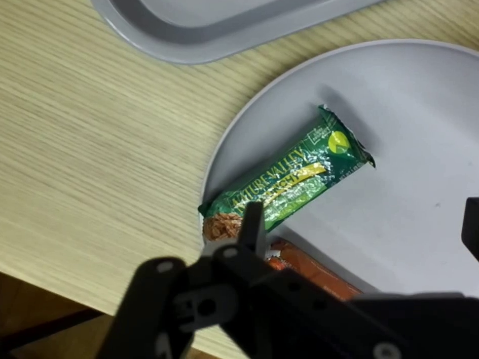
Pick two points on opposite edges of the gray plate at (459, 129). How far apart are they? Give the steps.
Physical span ≈ 18.1 cm
Edge pixels: (347, 276), (473, 51)
Span in pixels = √((473 − 347)² + (276 − 51)²) = 258 px
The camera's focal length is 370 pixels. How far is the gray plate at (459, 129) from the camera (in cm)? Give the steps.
Distance from the camera = focal length × physical span ÷ span in pixels = 370 × 18.1 ÷ 258 = 26.0 cm
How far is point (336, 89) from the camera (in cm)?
23.5
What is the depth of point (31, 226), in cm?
29.5
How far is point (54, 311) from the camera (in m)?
1.346
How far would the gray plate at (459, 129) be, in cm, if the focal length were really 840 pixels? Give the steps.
Distance from the camera = focal length × physical span ÷ span in pixels = 840 × 18.1 ÷ 258 = 58.9 cm
